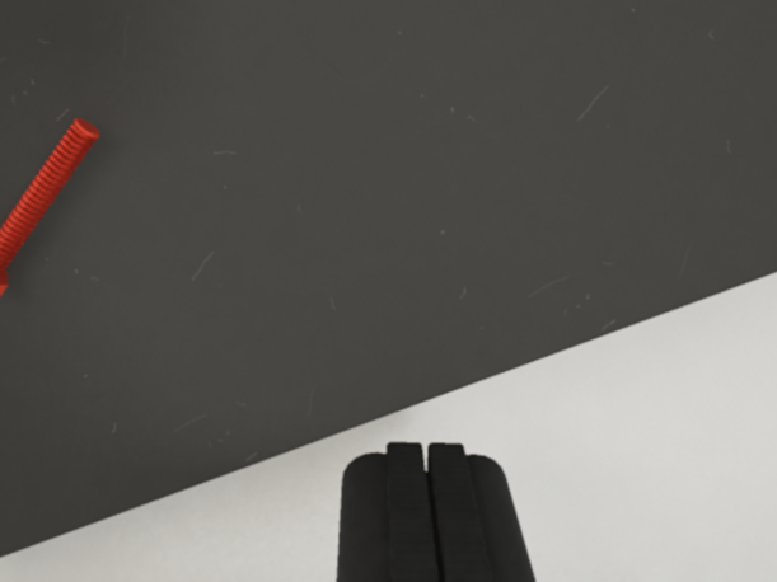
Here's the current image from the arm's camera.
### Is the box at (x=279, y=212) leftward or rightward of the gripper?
It's left for the box.

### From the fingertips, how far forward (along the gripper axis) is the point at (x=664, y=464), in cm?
Close to 3.4 centimetres.

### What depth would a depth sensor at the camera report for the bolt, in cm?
The camera is 11.3 centimetres from the bolt.

